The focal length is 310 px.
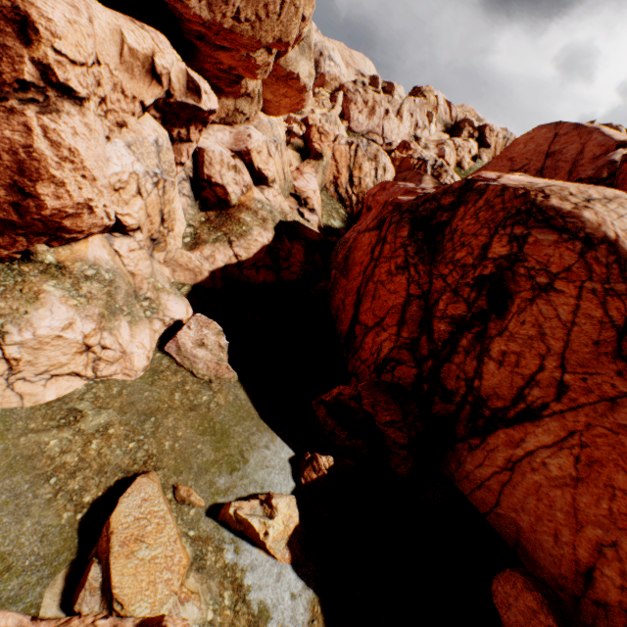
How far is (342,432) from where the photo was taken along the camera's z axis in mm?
13602

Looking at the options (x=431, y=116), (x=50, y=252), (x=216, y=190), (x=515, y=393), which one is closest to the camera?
(x=50, y=252)

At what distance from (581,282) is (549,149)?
3160 cm

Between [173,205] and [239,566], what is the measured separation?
15.4m

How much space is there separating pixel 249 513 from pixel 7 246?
11.3m

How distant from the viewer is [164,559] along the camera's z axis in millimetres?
7973

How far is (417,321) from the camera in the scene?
14.3 m

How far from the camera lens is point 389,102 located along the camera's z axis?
4975 centimetres

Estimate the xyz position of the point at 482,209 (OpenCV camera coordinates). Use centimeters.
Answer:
(738, -456, 1369)

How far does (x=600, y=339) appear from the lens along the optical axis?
10.9m

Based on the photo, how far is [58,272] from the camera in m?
10.8

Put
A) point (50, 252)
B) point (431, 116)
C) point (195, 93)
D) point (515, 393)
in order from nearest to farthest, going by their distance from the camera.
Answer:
1. point (50, 252)
2. point (515, 393)
3. point (195, 93)
4. point (431, 116)

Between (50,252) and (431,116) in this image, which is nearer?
(50,252)

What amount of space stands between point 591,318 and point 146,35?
748 inches

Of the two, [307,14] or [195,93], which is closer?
[195,93]

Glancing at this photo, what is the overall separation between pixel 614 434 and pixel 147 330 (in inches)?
690

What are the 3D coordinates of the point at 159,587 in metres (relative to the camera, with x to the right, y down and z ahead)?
(-3.72, 6.60, 7.55)

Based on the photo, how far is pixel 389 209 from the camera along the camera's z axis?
1881 cm

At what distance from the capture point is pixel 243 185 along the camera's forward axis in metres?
22.9

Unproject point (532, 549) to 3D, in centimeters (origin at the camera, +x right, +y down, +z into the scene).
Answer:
(759, 817, 1087)

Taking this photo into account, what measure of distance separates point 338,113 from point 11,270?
4847 cm

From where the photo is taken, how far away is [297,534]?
9.84 metres

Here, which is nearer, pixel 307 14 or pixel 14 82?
pixel 14 82
